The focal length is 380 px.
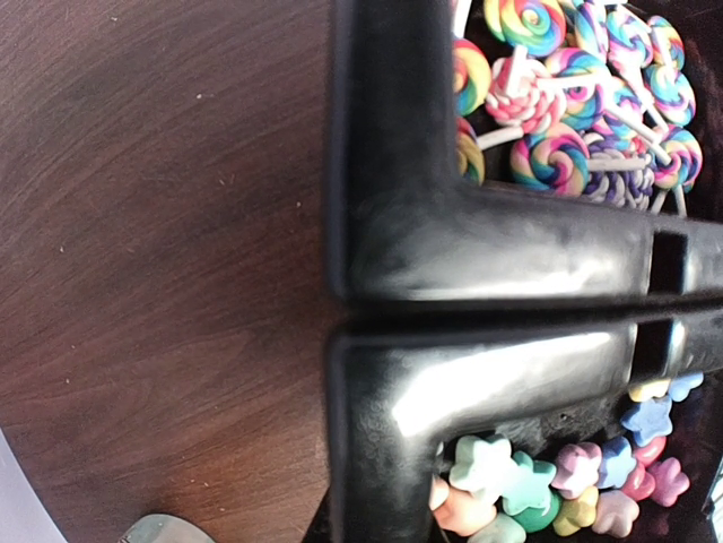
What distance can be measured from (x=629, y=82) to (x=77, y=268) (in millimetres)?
302

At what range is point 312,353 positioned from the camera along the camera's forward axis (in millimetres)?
197

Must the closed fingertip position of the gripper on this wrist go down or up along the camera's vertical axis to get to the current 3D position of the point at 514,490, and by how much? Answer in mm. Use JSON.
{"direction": "down", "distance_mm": 18}

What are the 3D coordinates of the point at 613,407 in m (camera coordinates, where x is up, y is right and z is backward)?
(-0.050, 0.097, -0.125)

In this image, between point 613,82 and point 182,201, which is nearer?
point 613,82

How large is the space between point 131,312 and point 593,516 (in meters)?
0.253

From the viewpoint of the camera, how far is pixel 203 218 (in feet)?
0.625

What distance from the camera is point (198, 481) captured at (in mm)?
199

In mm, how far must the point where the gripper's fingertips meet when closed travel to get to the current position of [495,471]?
42

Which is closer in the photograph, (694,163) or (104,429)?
(694,163)

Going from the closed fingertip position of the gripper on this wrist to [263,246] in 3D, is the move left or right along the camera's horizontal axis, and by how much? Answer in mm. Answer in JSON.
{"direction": "left", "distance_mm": 57}

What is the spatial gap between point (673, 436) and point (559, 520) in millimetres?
67

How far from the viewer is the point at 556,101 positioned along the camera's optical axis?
114 millimetres

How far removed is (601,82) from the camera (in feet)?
0.363

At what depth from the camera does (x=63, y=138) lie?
18.3 centimetres

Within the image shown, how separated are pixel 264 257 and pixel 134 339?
0.313 ft

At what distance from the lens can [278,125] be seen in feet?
0.621

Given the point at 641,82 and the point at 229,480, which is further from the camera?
the point at 229,480

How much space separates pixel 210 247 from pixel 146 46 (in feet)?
0.473

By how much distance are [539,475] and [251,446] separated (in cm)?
15.6

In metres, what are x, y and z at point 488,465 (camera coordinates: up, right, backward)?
(-0.058, 0.037, -0.107)

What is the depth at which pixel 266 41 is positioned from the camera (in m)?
0.186

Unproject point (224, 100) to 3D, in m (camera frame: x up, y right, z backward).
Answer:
(0.103, -0.083, -0.187)

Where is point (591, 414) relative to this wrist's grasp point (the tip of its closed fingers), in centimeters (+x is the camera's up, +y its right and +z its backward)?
(0.2, 8.4, -3.1)

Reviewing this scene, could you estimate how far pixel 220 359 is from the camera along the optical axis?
0.640ft
